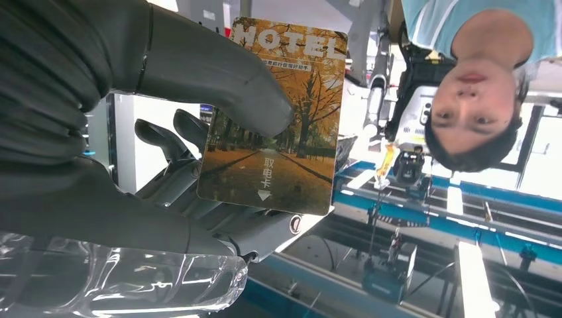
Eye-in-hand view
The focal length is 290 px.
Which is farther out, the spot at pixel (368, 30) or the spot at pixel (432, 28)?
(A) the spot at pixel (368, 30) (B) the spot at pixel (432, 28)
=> (A) the spot at pixel (368, 30)
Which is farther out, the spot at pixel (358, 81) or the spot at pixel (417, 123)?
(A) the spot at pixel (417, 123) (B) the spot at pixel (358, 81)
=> (B) the spot at pixel (358, 81)
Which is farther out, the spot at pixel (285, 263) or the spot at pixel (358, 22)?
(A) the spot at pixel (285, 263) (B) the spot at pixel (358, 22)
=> (B) the spot at pixel (358, 22)
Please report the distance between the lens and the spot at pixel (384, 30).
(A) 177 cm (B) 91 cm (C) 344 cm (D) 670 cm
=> (A) 177 cm
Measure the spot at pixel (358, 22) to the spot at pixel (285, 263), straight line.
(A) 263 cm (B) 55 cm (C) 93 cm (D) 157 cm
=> (A) 263 cm
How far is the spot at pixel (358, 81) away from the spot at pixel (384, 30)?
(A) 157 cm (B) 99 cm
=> (A) 157 cm
